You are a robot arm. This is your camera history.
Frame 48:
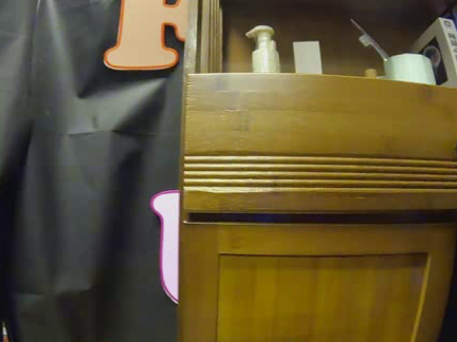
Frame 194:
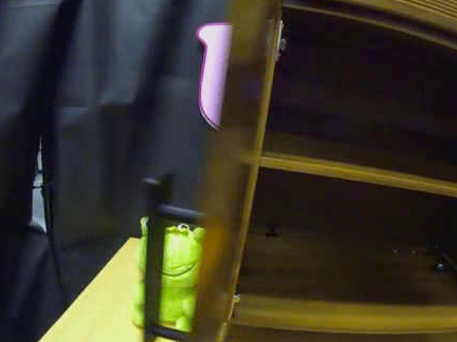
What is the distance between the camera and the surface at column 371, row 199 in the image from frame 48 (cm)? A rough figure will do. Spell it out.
Twenty-seven centimetres
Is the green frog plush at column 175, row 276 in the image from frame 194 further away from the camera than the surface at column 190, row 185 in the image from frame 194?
No
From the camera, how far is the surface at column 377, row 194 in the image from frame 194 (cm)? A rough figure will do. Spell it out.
Seventy-one centimetres
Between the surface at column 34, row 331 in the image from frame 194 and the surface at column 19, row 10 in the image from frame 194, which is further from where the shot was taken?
The surface at column 34, row 331 in the image from frame 194
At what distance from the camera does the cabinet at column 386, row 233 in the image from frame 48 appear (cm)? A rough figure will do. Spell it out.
Twenty-seven centimetres
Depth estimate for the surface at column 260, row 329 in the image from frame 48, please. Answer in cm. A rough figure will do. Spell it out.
Twenty-seven centimetres
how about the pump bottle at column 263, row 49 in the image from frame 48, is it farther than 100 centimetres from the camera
No
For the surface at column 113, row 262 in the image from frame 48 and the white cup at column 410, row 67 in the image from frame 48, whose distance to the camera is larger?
The surface at column 113, row 262 in the image from frame 48
